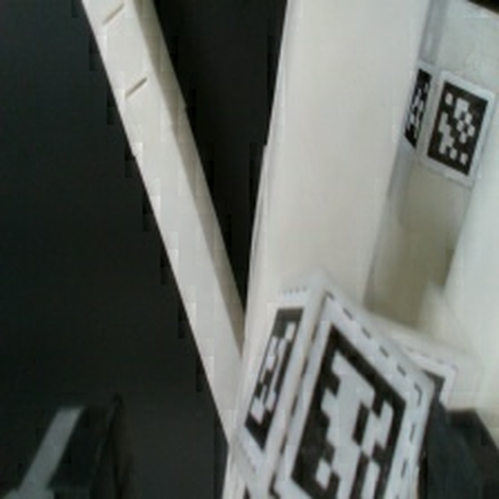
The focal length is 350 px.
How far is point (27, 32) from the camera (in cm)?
18.2
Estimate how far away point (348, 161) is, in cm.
9.3
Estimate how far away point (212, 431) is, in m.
0.227
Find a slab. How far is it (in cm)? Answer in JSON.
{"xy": [335, 179], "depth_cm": 9.4}
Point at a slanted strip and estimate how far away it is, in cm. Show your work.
Location: (168, 201)
Endpoints: (156, 218), (211, 200)
Apparent size = √((211 - 156)² + (218 - 200)²) = 58 px
Actual size ≈ 3.0 cm
Depth = focal length · actual size / apparent size = 350 · 3.0 / 58 = 18.1 cm
